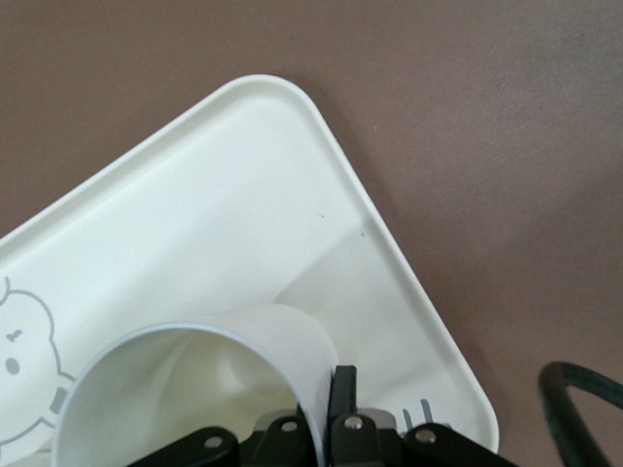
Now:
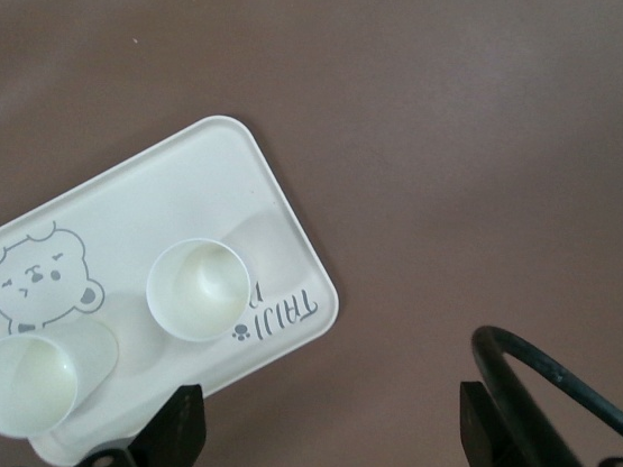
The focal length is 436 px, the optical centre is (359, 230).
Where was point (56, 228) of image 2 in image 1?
[11, 289]
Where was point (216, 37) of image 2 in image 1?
out of view
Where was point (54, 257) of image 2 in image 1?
[9, 337]
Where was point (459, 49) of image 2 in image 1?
out of view
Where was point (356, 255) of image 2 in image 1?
[527, 326]
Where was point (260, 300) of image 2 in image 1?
hidden
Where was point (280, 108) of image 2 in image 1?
[365, 52]
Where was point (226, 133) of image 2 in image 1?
[270, 106]
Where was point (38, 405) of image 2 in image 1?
out of view
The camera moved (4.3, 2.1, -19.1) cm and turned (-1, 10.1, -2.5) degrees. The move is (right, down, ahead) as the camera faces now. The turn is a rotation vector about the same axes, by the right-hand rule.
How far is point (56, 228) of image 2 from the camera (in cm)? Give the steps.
Same point in image 1: (11, 289)
Lens distortion: small
With the camera's turn undone = (11, 289) rotated by (1, -10.1, 2.5) degrees = (-139, 272)
Shift in x = -139 - 56 = -195 px
Pixels from centre = -139 - 359 = -498 px
Depth = (focal length × move right - pixels from centre × move ahead) / shift = (436 × 4.3 - (-498) × (-19.1)) / (-195) = (1874.8 - 9511.8) / (-195) = -7637 / (-195) = 39.2 cm
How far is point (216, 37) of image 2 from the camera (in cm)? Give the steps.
Same point in image 1: out of view, so can't triangulate
Depth ≈ 39.3 cm
